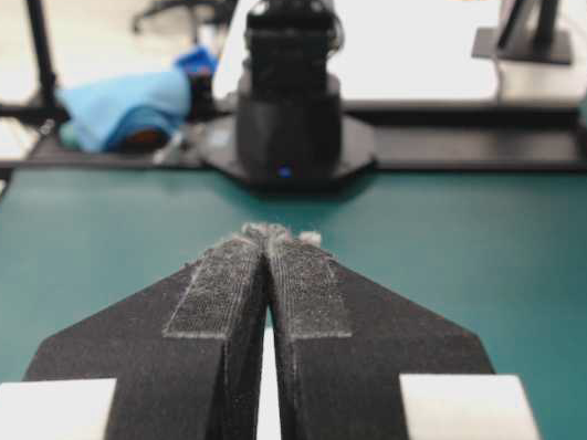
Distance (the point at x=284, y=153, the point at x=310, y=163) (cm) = 3
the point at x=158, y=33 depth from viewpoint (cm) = 383
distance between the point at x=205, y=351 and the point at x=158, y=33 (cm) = 394
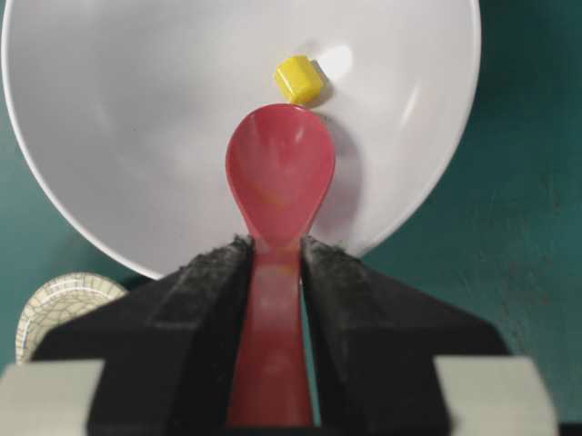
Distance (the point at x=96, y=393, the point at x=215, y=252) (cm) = 6
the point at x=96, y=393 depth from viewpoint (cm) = 7
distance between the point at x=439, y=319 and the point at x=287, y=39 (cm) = 17
